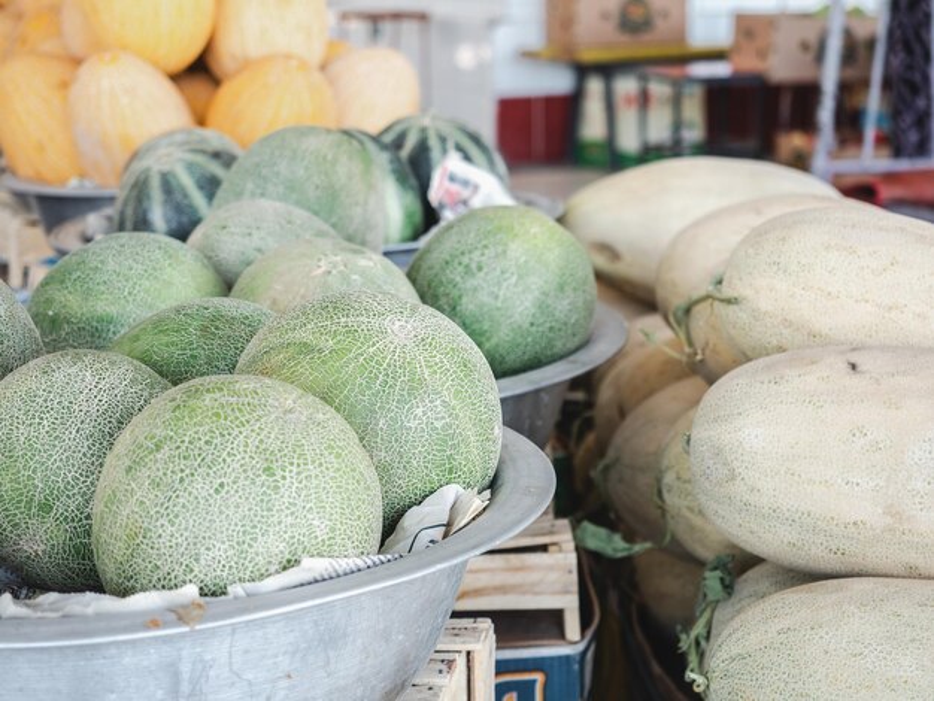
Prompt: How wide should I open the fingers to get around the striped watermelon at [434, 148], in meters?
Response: 0.160 meters

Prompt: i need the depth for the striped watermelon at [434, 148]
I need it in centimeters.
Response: 222.5 centimeters

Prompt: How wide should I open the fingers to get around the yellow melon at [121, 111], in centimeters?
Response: 16.4 centimeters

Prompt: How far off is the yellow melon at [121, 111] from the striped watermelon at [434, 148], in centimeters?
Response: 43.2 centimeters

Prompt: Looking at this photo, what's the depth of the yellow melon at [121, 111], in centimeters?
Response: 234.9 centimeters

